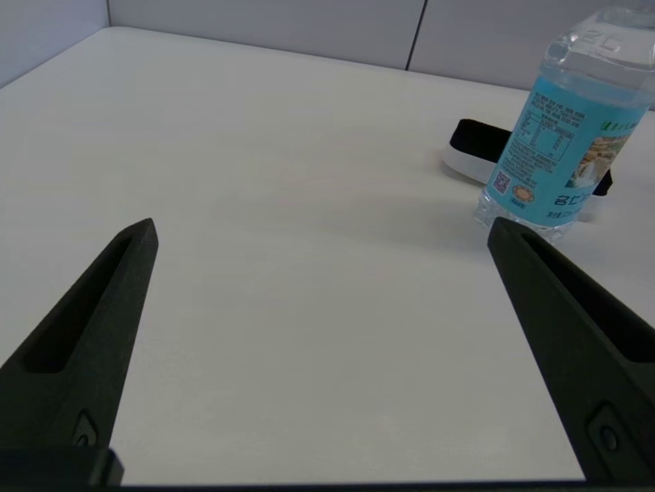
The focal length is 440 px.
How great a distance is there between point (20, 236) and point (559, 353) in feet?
0.939

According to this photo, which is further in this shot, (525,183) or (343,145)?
(343,145)

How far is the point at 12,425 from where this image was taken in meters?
0.059

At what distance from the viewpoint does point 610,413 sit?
78 millimetres

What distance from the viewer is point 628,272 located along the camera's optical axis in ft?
1.094

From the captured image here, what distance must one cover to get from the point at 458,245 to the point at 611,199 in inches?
7.55

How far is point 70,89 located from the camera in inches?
16.59

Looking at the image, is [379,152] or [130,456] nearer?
[130,456]

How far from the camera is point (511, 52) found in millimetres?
617

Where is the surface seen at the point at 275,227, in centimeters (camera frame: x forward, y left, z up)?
(30.4, 3.7, 1.3)

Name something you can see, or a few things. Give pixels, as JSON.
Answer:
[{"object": "soda water", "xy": [576, 149]}]

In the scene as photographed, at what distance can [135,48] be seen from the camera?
53.6 centimetres

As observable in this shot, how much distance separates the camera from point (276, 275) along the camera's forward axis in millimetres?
268

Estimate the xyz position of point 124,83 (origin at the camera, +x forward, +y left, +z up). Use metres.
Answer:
(0.450, 0.215, 0.172)

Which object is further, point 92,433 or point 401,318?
point 401,318

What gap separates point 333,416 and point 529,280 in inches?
4.92

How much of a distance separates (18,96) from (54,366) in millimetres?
437

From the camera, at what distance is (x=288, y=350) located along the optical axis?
22.6cm
